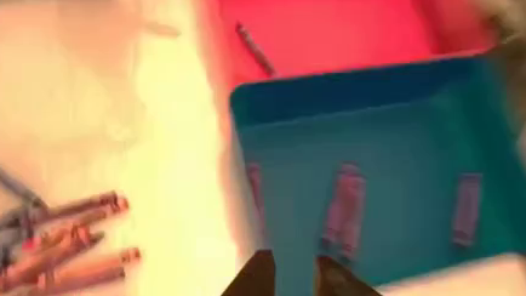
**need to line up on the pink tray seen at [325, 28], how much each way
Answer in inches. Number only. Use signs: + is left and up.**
(-2.4, 3.4)

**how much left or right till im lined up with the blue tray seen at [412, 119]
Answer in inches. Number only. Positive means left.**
-5.9

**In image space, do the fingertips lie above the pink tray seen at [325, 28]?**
no

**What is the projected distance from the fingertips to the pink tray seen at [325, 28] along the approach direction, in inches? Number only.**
14.5

